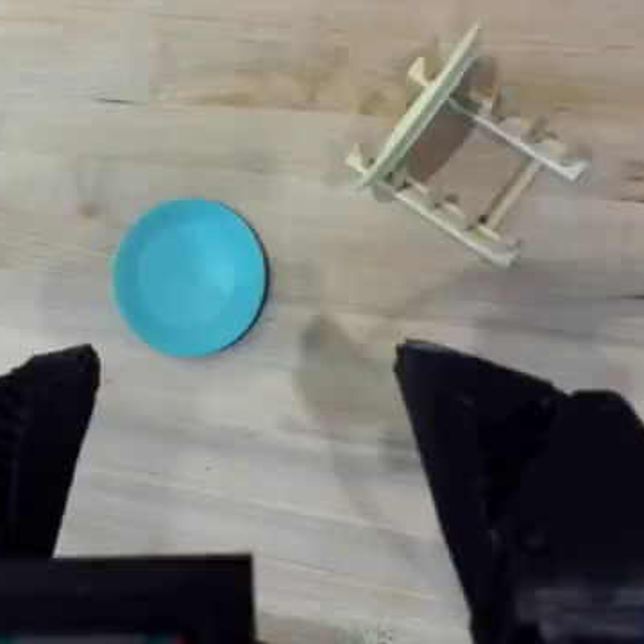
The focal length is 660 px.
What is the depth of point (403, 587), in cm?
44.8
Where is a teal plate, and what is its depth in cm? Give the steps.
Position in the image: (190, 278)
Opposite edges: (191, 199), (191, 356)
Size in the image = 356 - 199 = 157 px
Actual size ≈ 11.4 cm
Depth = focal length × actual size / size in the image = 660 × 11.4 / 157 = 47.9 cm
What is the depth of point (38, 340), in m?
0.51
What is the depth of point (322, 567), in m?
0.46
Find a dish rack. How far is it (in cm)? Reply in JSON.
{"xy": [464, 152], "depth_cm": 43.5}
